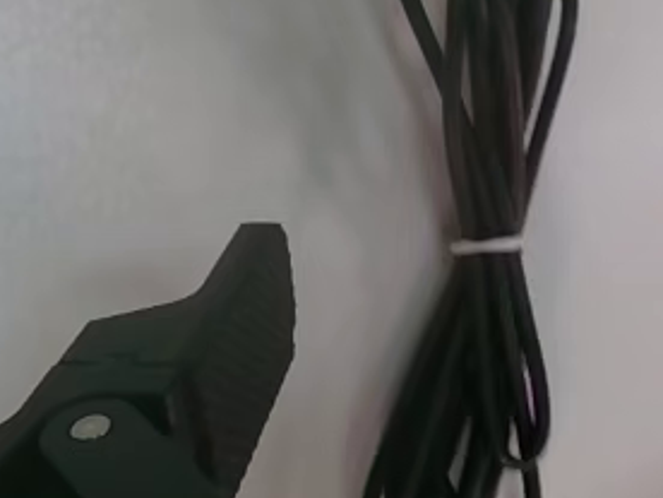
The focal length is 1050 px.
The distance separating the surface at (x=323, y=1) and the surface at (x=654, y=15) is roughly 73 mm.
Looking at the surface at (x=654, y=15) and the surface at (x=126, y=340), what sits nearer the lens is the surface at (x=126, y=340).
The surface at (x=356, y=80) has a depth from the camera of 211 mm.
